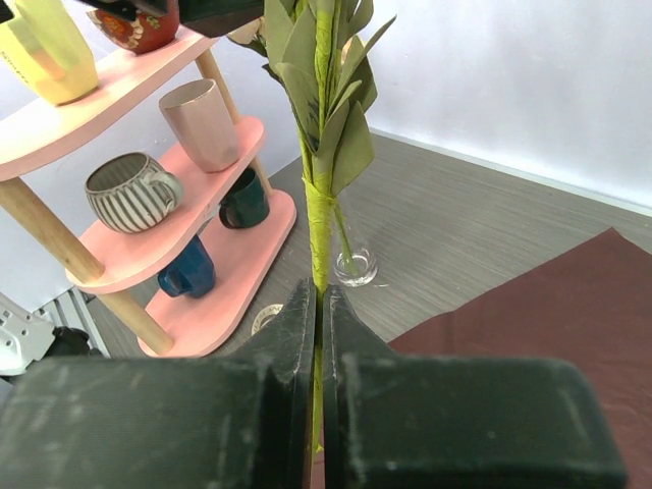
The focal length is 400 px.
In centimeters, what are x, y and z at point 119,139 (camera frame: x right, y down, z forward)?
(-39.7, -20.1, 75.6)

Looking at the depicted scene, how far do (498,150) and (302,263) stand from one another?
425 mm

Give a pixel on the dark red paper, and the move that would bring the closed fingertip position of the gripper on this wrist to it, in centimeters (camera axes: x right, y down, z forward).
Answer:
[571,306], offset (31.2, 6.1, 35.3)

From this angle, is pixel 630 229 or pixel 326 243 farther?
pixel 630 229

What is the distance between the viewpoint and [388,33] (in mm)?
776

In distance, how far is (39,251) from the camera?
29.41 inches

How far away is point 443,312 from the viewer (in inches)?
21.50

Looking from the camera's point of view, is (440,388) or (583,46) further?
(583,46)

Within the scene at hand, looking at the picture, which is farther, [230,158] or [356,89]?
[230,158]

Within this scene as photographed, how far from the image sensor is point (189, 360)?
34mm

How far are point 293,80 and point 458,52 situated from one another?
0.688 m

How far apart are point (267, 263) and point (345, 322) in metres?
0.586

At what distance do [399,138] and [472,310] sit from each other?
0.488 meters

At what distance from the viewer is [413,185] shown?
76.2 centimetres

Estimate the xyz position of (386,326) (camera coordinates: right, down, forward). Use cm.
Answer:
(8.2, 11.4, 55.4)

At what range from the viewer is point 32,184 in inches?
27.39

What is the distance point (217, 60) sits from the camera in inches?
31.87

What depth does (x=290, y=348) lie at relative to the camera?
0.274 ft
